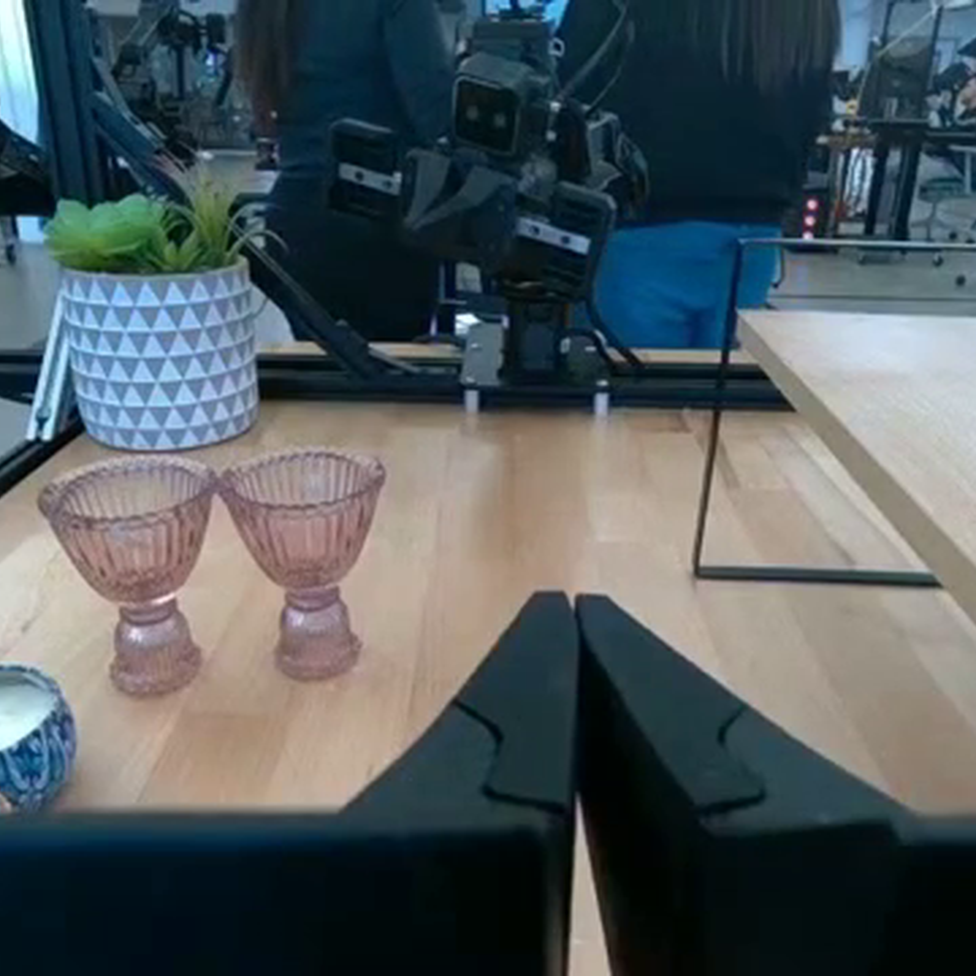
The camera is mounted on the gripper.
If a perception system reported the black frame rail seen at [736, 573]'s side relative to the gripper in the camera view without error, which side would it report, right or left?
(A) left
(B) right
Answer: (B)
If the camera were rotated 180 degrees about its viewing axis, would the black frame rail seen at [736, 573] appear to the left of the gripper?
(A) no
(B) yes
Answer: (B)
